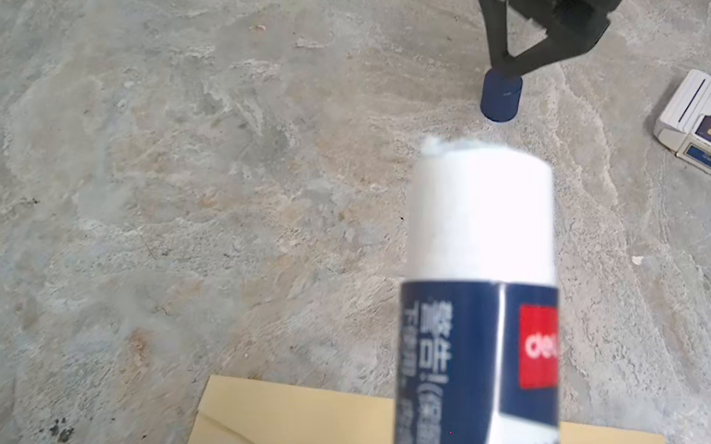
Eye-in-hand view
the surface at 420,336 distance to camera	7 cm
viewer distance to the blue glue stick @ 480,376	7 cm
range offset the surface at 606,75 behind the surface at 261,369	6 cm
